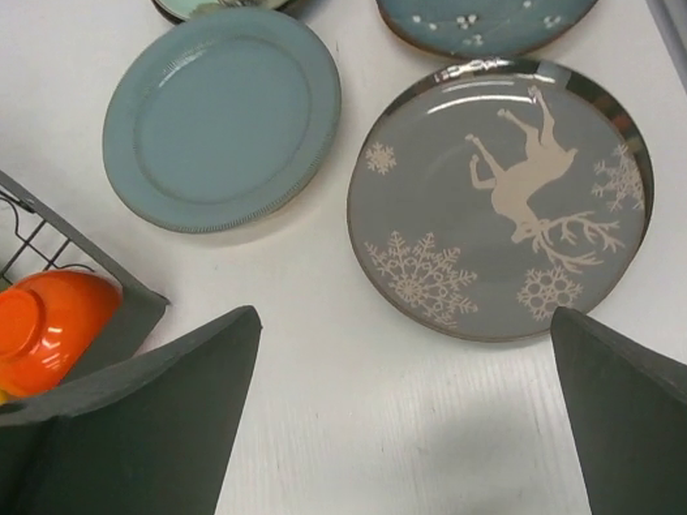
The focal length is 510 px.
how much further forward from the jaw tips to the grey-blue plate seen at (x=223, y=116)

About 31.1 cm along the axis.

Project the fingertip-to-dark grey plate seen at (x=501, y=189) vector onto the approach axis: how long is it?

Around 21.1 cm to go.

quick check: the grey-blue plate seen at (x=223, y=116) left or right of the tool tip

I'm going with left.

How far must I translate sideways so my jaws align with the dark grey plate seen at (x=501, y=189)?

Probably 7.5 cm to the right.

